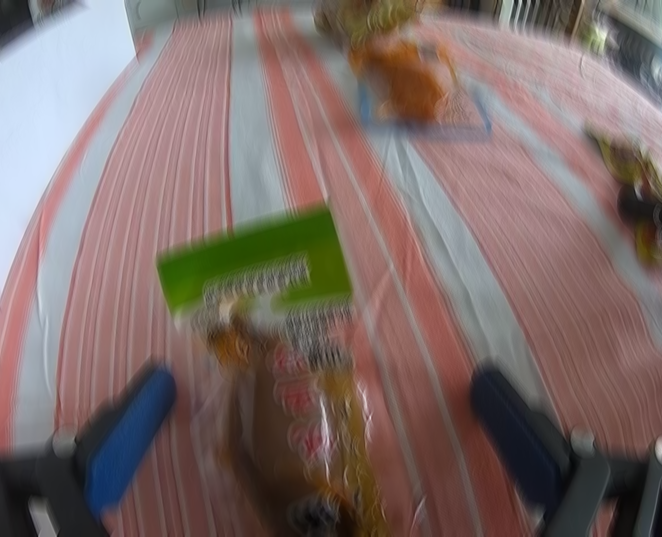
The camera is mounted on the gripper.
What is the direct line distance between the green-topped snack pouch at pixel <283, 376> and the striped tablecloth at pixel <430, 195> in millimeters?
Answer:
121
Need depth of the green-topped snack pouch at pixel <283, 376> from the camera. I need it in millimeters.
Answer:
82
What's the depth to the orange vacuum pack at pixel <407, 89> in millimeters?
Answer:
205
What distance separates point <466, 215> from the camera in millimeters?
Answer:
158
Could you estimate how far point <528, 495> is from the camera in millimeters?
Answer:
60
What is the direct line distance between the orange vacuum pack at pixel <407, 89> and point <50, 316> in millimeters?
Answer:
243
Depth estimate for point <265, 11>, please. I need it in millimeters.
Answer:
372
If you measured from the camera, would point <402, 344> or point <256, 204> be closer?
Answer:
point <402, 344>
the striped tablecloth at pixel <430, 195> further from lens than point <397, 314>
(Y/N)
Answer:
Y.
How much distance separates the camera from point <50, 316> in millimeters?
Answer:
120
